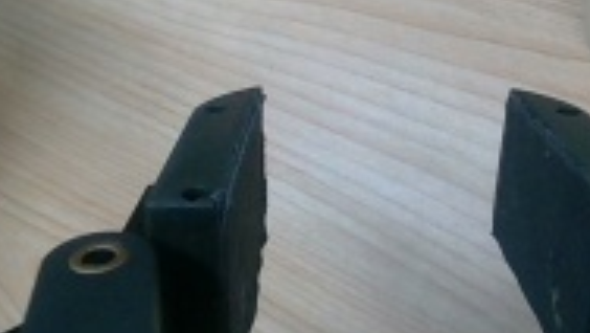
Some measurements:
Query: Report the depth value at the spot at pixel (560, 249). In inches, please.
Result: 3 inches
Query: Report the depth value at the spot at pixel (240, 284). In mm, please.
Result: 81 millimeters
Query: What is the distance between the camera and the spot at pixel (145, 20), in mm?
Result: 243 millimeters
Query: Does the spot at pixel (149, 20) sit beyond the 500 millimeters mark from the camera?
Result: no
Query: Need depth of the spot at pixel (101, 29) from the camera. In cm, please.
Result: 25 centimeters
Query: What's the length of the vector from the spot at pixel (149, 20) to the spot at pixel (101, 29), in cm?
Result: 2 centimeters
